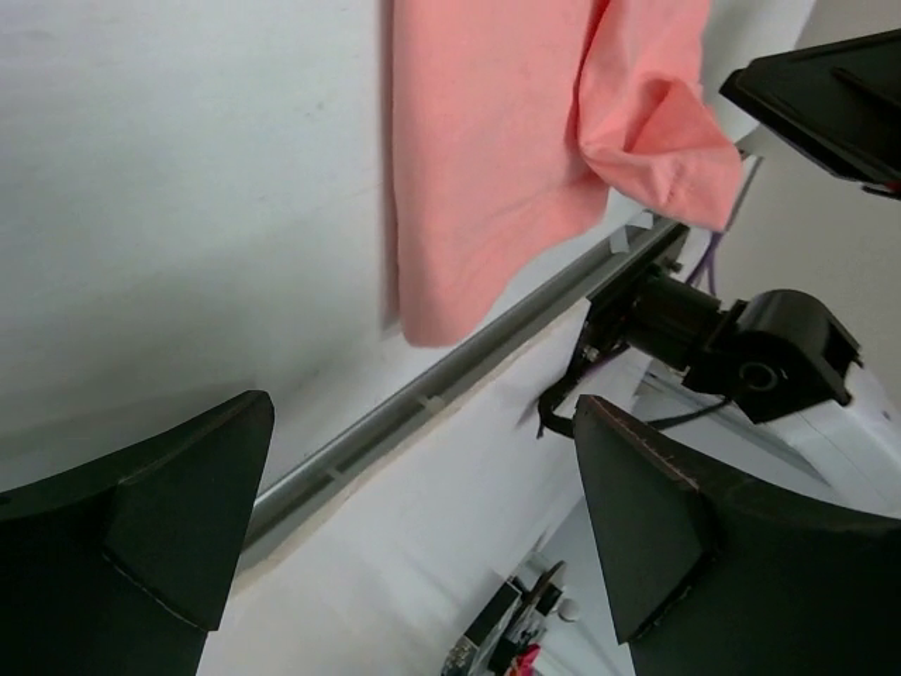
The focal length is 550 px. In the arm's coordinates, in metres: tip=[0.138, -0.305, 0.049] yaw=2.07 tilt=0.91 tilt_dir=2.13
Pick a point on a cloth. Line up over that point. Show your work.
Cloth: at (537, 104)
Going straight down, the gripper lands at: (321, 341)
Offset right in the image ≈ 0.094 m
Offset up in the image ≈ 0.041 m
Image right, in the arm's axes = (cos(yaw), sin(yaw)) = (cos(2.07), sin(2.07)) = (-0.479, 0.878)
Image up, in the arm's axes = (-sin(yaw), cos(yaw)) = (-0.878, -0.479)
Move = offset right · image right + offset up · image up = 0.094 · (-0.479, 0.878) + 0.041 · (-0.878, -0.479) = (-0.081, 0.063) m
Goal = tip + move = (0.138, -0.305) + (-0.081, 0.063) = (0.057, -0.242) m
Length of the move = √((-0.081)² + 0.063²) = 0.103 m
Lined up to begin with (within 0.02 m)? 0.103 ≥ 0.02, so no
